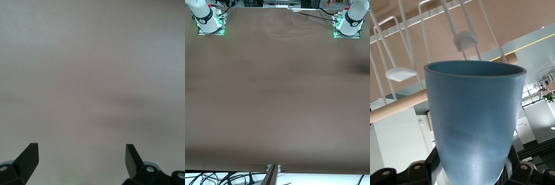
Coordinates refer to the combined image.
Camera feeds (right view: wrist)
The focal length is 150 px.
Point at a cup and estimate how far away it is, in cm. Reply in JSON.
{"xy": [474, 123], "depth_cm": 9.9}
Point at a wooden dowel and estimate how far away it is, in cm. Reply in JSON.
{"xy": [394, 107], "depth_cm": 18.1}
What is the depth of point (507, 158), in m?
0.136
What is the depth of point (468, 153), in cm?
11.0
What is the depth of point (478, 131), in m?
0.103
